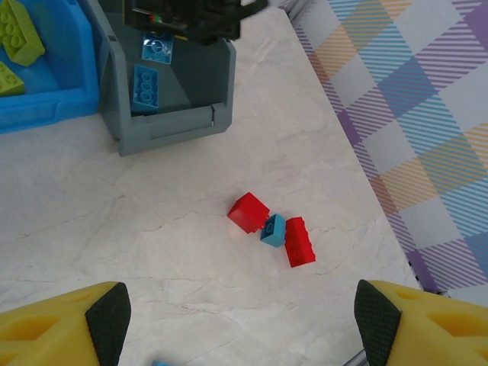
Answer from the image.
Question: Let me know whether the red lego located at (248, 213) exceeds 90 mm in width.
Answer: no

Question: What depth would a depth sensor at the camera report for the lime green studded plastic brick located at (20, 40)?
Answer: ~316 mm

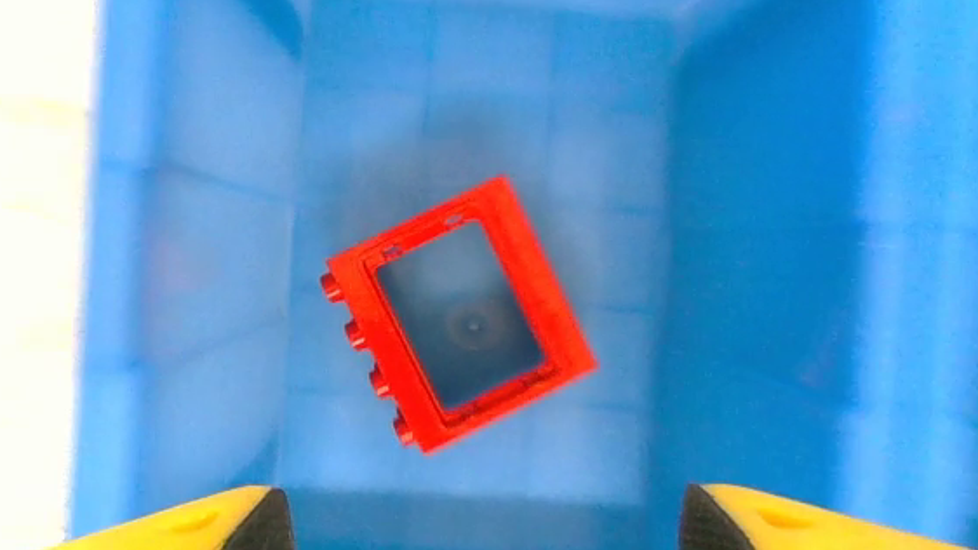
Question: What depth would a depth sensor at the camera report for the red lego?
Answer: ~229 mm

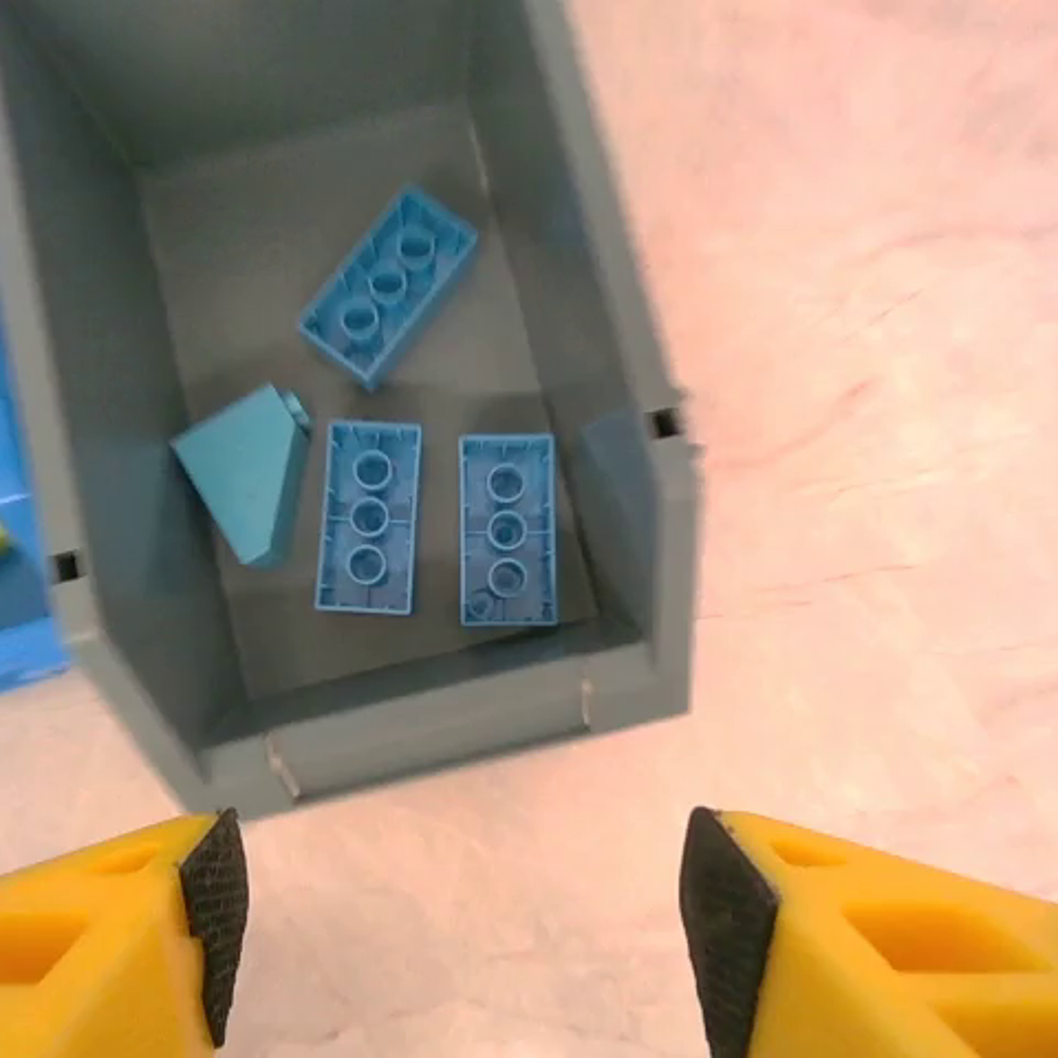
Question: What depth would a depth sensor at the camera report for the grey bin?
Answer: ~326 mm

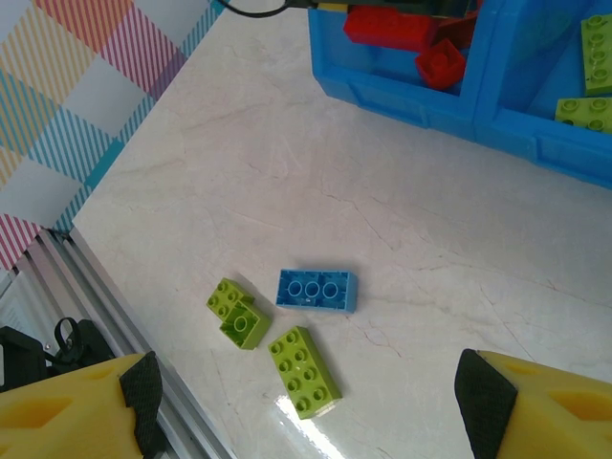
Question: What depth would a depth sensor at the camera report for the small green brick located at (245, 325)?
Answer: ~337 mm

